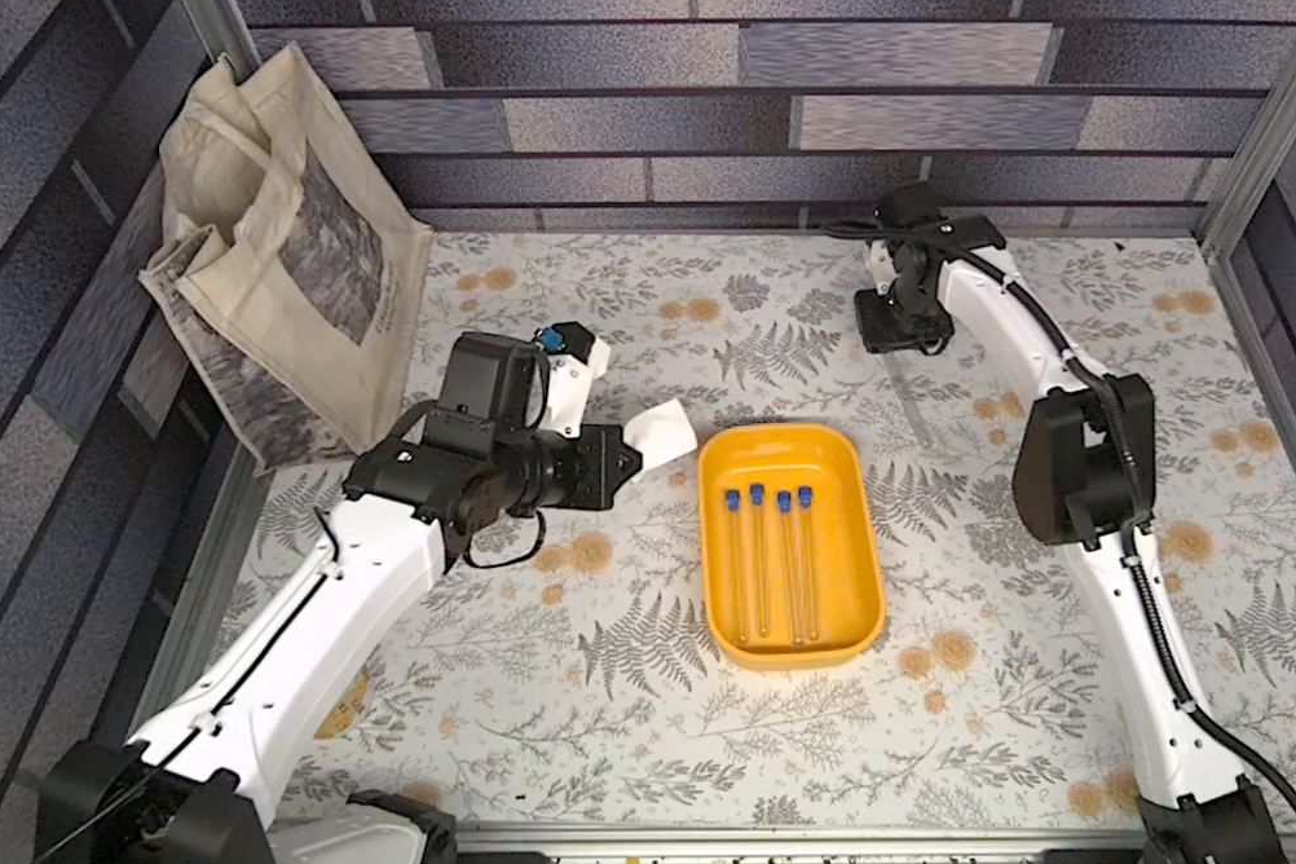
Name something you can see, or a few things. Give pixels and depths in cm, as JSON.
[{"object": "clear test tube blue cap", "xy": [732, 497], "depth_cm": 98.8}, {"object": "beige canvas tote bag", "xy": [290, 273], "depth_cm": 92.3}]
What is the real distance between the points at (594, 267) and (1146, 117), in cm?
71.0
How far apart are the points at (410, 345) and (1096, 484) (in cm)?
77.6
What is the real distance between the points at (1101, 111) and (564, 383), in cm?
76.7
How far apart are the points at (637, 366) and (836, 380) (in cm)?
23.5
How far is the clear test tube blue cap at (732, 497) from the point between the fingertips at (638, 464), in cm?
19.5
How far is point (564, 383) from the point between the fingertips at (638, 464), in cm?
11.8
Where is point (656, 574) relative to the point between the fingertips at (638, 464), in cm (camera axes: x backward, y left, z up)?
-11.3, -0.8, -12.7
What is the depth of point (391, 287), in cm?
109.2
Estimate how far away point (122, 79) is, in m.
0.88
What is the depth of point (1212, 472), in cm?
101.4
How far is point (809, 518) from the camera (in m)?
0.97
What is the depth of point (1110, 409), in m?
0.74
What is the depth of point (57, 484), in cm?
78.2
